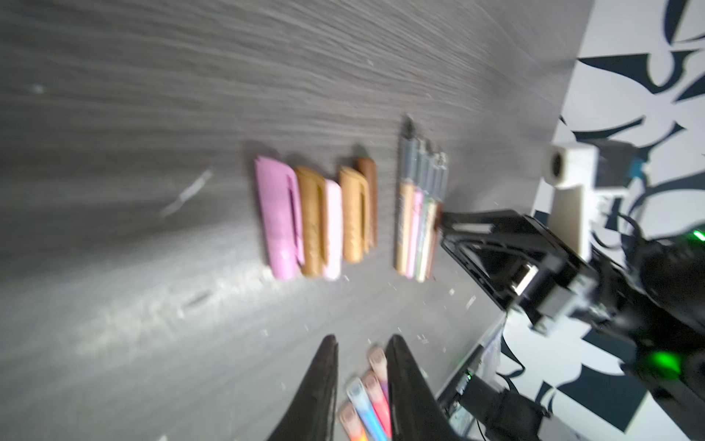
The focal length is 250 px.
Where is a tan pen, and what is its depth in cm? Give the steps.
Pixel: (312, 182)
Edges: (310, 169), (316, 276)
Apparent span = √((316 − 310)² + (276 − 169)²) = 107 px
Real span ≈ 5.9 cm
Depth = focal length × real span / apparent span = 250 × 5.9 / 107 = 13.8 cm
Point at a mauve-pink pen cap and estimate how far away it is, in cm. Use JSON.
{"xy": [277, 184], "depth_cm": 11.2}
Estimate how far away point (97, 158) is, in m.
0.079
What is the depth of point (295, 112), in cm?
12.1
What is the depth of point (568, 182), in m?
0.192
